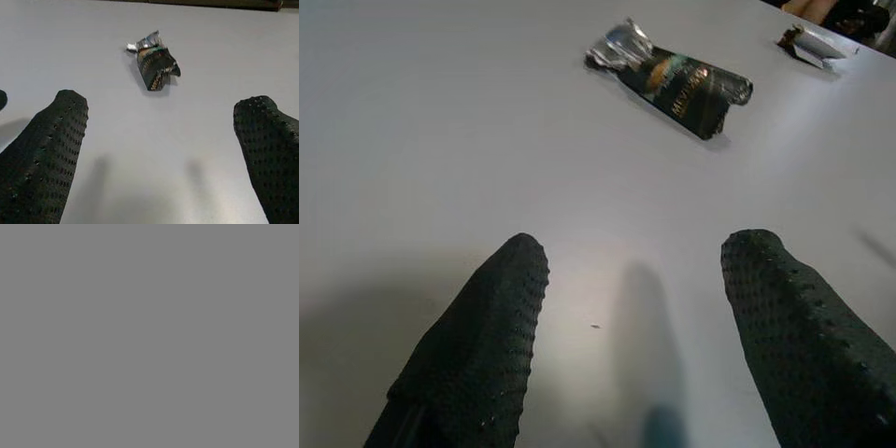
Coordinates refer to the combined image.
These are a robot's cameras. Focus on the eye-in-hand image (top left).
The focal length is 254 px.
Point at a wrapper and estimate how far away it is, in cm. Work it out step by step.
Location: (155, 62)
Endpoints: (138, 69), (170, 53)
Size in pixels = sqrt((170 - 138)**2 + (69 - 53)**2) = 36 px
Physical size ~ 4.5 cm
Depth = focal length * physical size / size in pixels = 254 * 4.5 / 36 = 31.8 cm
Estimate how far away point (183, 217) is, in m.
0.17
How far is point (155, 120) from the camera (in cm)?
24.7
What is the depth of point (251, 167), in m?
0.09
